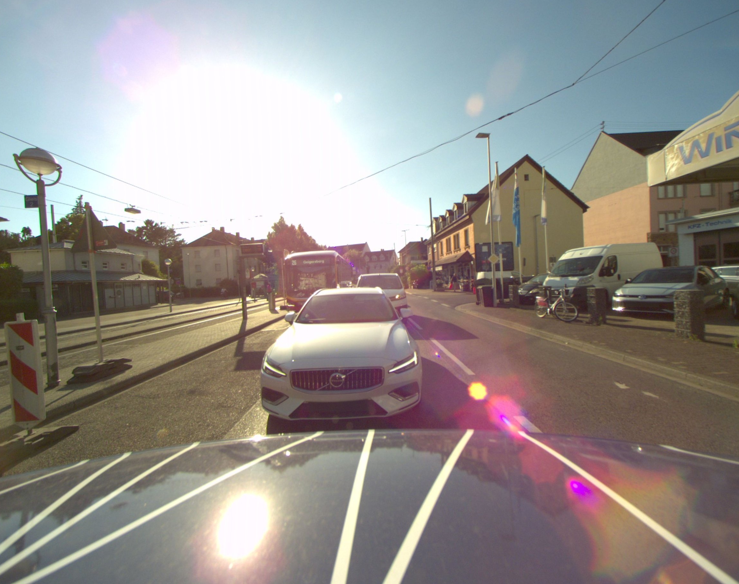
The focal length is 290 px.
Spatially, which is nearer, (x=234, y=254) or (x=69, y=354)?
(x=69, y=354)

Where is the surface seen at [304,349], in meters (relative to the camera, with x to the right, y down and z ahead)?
(-0.75, 0.66, 3.40)

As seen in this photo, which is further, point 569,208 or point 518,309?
point 569,208

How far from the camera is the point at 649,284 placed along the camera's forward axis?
9951 mm

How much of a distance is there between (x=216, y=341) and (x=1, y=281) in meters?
22.3

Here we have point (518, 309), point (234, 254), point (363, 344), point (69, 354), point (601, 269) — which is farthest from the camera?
point (234, 254)

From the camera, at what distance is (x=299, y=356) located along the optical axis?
10.8 feet

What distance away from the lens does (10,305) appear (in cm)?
1876

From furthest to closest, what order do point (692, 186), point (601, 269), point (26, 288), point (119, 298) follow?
point (119, 298)
point (26, 288)
point (601, 269)
point (692, 186)

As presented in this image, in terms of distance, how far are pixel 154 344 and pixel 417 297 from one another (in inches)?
765

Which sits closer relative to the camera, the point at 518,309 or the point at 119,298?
the point at 518,309

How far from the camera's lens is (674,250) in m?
18.6

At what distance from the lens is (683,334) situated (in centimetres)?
592

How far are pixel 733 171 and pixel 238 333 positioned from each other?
47.5ft

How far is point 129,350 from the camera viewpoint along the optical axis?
877 cm

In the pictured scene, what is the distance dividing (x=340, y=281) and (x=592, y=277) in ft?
36.7

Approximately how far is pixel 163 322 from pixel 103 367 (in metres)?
10.9

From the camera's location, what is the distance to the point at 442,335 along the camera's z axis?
8.78m

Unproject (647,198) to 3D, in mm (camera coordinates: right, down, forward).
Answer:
(27958, -9424, 28938)

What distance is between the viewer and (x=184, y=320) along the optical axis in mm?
15586

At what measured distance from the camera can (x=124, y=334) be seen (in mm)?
11358

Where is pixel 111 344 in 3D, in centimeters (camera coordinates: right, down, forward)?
(-859, 173, 983)

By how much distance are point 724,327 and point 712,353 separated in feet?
11.5
